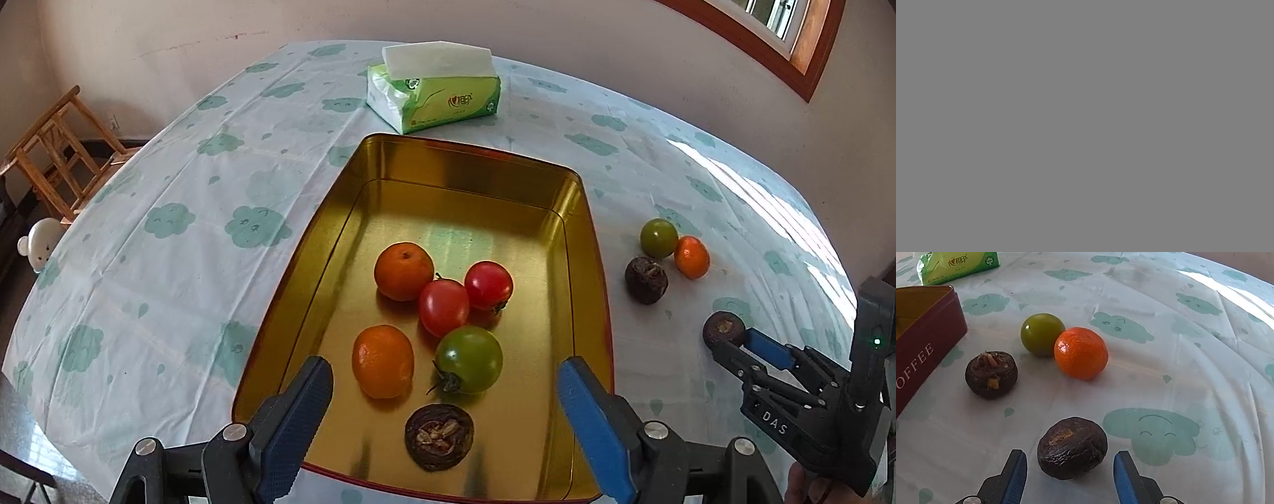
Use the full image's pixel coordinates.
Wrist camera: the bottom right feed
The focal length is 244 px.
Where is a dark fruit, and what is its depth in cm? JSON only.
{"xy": [1072, 448], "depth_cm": 12.0}
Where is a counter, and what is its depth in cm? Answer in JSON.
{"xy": [1206, 371], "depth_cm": 19.3}
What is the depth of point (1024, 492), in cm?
13.3
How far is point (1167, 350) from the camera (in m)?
0.211
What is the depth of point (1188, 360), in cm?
20.2
